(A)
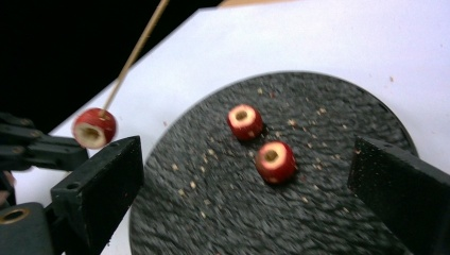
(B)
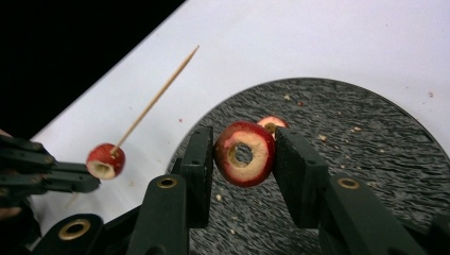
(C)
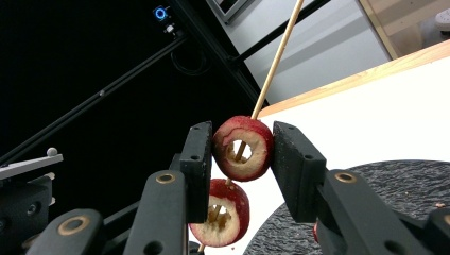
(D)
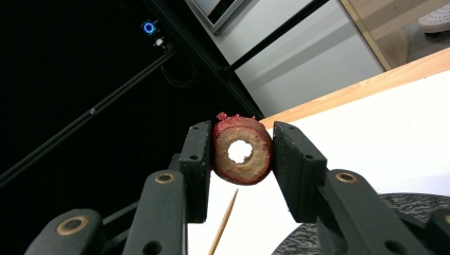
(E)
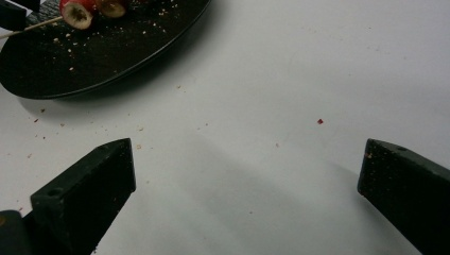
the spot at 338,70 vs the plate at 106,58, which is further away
plate at 106,58
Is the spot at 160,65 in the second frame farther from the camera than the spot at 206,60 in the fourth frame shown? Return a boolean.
false
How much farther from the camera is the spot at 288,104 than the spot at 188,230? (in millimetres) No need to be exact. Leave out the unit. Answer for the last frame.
25
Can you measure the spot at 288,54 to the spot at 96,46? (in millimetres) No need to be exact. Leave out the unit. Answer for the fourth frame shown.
1090
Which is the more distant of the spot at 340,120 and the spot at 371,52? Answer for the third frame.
spot at 371,52
